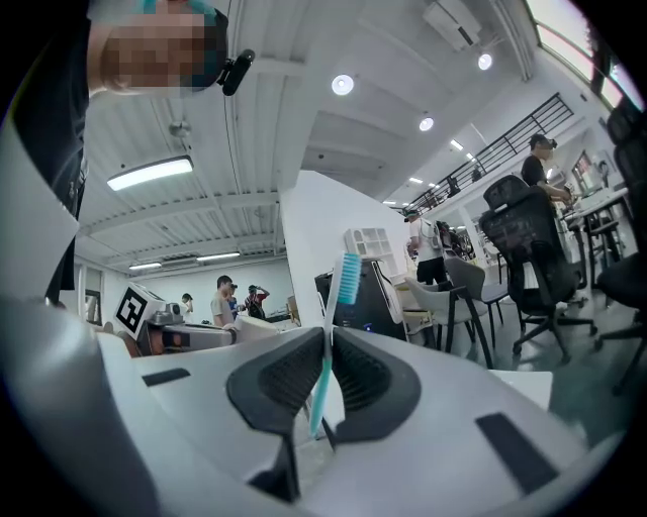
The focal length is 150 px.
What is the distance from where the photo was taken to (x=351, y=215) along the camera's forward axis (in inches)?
136.43

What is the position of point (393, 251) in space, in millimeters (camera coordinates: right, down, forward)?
(1623, -41, 3536)

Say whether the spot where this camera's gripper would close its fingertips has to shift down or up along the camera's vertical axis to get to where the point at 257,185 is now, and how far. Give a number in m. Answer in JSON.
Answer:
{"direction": "up", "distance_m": 1.175}

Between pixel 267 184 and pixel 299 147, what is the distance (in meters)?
1.045

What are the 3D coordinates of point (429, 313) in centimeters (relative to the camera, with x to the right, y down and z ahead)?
(91.6, 53.8, 117.2)

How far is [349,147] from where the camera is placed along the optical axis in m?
5.043

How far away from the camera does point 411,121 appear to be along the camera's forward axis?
13.159 ft

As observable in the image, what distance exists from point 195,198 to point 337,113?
4500mm

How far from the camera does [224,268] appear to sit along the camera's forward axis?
438.2 centimetres

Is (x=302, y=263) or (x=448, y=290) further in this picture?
(x=302, y=263)

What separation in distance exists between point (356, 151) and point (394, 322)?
605.5 cm

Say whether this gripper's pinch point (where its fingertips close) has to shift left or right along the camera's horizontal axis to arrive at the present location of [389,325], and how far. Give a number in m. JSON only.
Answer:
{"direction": "right", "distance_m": 0.671}

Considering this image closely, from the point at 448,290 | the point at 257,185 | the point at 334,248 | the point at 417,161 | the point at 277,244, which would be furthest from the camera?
the point at 417,161

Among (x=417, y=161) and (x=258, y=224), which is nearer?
(x=258, y=224)

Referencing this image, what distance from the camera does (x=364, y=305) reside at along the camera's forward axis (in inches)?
56.40

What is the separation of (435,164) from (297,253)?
6756 mm

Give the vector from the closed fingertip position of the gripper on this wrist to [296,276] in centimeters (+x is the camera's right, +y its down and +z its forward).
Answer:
(-37.1, 23.1, 178.4)

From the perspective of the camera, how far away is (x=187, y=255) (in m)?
3.754

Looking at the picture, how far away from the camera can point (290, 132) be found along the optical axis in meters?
1.316

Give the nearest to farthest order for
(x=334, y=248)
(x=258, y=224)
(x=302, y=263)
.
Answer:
(x=302, y=263) < (x=334, y=248) < (x=258, y=224)

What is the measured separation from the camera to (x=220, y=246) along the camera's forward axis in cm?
358.3

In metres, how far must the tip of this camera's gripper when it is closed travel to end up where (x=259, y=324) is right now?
0.189

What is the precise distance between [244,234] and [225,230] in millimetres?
575

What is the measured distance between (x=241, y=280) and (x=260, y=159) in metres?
3.792

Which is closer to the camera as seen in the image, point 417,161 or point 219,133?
point 219,133

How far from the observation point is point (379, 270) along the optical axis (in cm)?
167.7

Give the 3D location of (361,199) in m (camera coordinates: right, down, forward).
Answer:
(0.893, -1.401, 3.777)
